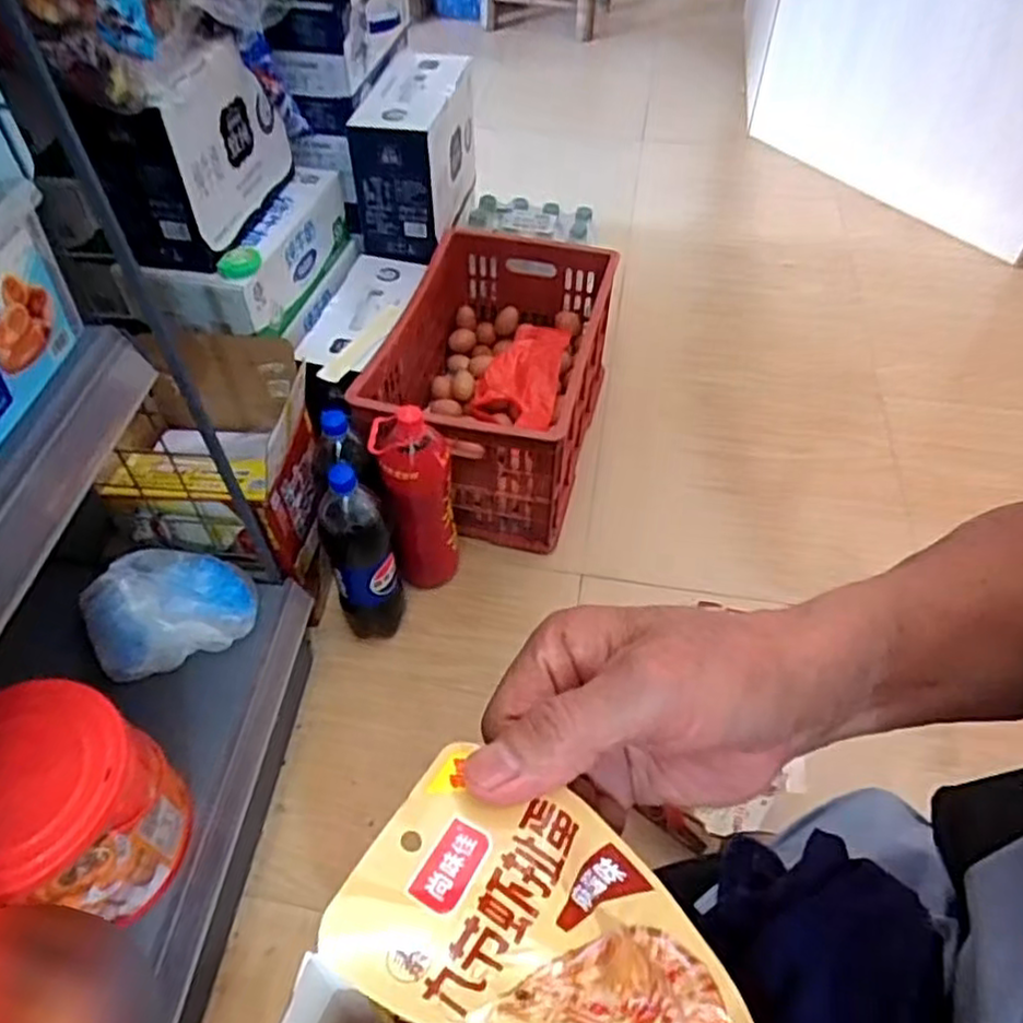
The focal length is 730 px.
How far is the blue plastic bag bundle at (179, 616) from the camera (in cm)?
80.1
